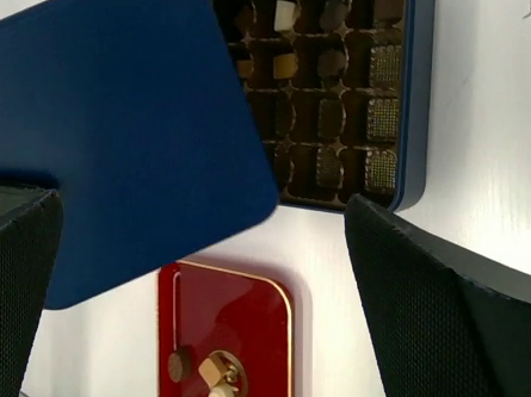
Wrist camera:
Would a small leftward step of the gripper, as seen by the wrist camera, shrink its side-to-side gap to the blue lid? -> yes
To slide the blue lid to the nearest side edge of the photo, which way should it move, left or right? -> left
